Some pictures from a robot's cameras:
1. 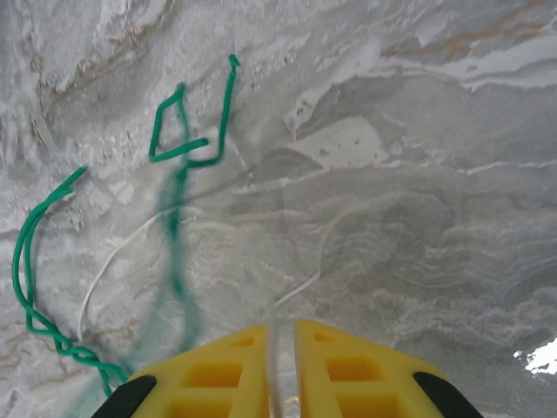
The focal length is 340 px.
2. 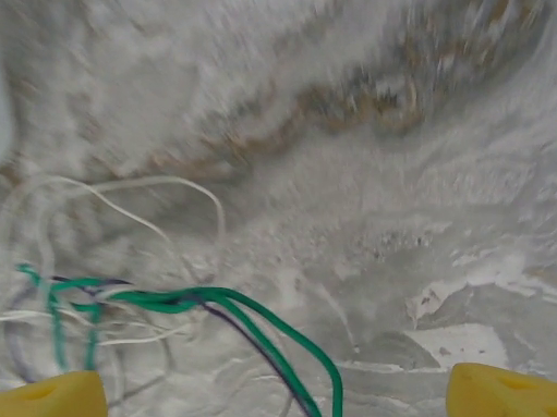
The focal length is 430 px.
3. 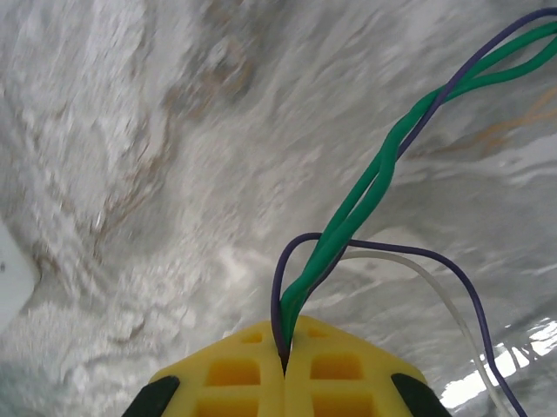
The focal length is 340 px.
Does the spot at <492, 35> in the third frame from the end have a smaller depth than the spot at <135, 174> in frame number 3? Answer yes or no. Yes.
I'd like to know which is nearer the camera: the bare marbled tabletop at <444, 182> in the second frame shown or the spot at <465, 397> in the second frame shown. spot at <465, 397> in the second frame shown
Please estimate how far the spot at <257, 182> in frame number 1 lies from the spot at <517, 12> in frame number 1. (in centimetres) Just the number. 10.7
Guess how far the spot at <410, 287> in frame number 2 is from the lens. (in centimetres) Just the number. 16.3
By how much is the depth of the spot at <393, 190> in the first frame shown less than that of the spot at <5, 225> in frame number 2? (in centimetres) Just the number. 8.5
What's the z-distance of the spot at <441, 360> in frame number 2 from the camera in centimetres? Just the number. 15.8
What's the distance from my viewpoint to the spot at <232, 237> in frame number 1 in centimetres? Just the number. 14.6
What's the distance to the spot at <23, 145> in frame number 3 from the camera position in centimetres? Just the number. 21.4
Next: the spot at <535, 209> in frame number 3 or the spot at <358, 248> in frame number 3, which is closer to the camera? spot at <535, 209> in frame number 3
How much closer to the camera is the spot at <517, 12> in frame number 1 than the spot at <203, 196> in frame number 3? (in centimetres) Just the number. 4.7
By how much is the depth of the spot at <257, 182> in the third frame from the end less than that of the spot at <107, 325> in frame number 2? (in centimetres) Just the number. 4.8
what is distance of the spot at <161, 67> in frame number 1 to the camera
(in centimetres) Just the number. 16.2
